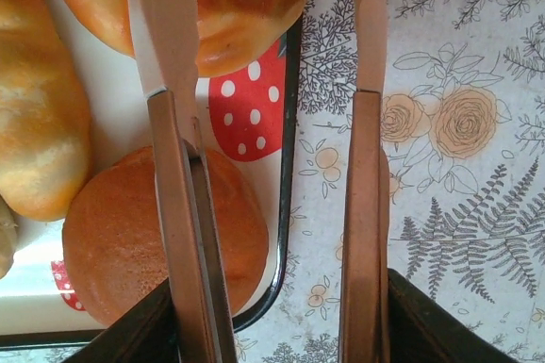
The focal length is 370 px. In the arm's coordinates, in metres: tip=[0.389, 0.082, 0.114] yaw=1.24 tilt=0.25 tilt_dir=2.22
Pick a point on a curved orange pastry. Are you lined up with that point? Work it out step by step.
Curved orange pastry: at (31, 117)
Going straight down, the gripper lands at: (257, 191)
Offset right in the picture ≈ -0.085 m
Offset up in the picture ≈ 0.039 m
Picture right, in the arm's axes = (cos(yaw), sin(yaw)) = (cos(1.24), sin(1.24)) = (0.325, 0.946)
Picture up, in the arm's axes = (-sin(yaw), cos(yaw)) = (-0.946, 0.325)
Move = offset right · picture right + offset up · picture up = -0.085 · (0.325, 0.946) + 0.039 · (-0.946, 0.325) = (-0.065, -0.068) m
New position = tip + move = (0.389, 0.082) + (-0.065, -0.068) = (0.324, 0.014) m
Distance to move = √((-0.065)² + (-0.068)²) = 0.094 m
Lined up (within 0.02 m)? 0.094 ≥ 0.02, so no
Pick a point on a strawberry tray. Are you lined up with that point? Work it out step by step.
Strawberry tray: at (31, 308)
Going straight down, the gripper lands at: (257, 191)
Offset right in the picture ≈ -0.123 m
Offset up in the picture ≈ -0.068 m
Picture right, in the arm's axes = (cos(yaw), sin(yaw)) = (cos(1.24), sin(1.24)) = (0.325, 0.946)
Picture up, in the arm's axes = (-sin(yaw), cos(yaw)) = (-0.946, 0.325)
Move = offset right · picture right + offset up · picture up = -0.123 · (0.325, 0.946) + (-0.068) · (-0.946, 0.325) = (0.024, -0.138) m
New position = tip + move = (0.389, 0.082) + (0.024, -0.138) = (0.413, -0.056) m
Distance to move = √(0.024² + (-0.138)²) = 0.140 m
Lined up (within 0.02 m)? 0.140 ≥ 0.02, so no
